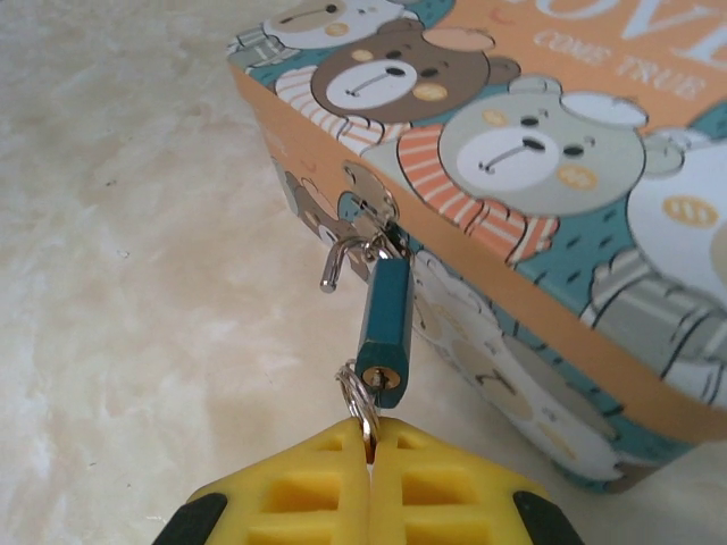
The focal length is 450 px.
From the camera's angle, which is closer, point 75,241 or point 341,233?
point 341,233

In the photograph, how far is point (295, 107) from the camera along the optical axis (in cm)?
12.1

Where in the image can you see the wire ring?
(360, 397)

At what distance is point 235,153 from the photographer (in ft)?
0.772

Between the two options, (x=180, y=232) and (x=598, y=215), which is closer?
(x=598, y=215)

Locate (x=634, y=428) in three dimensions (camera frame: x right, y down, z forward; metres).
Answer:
(0.050, 0.028, 0.081)

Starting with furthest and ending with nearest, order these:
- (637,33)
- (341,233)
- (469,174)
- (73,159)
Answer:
(73,159) > (341,233) > (637,33) > (469,174)

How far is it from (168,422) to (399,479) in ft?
0.360

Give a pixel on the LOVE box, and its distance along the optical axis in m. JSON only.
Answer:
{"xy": [535, 148], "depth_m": 0.097}

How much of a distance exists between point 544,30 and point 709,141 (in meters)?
0.059

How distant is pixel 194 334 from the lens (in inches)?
6.70

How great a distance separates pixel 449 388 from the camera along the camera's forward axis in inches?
5.66

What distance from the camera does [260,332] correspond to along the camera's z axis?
6.56 inches

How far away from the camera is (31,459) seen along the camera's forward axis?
14.9 cm

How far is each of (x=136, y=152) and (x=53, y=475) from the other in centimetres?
17.3

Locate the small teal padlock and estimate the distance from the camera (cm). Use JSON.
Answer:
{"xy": [382, 324], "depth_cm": 8.7}

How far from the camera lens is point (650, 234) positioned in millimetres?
80

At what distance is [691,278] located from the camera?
0.073 meters

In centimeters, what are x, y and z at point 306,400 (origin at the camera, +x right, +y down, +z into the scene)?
(-1.9, 4.1, 14.8)

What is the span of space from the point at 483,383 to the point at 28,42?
45.4cm
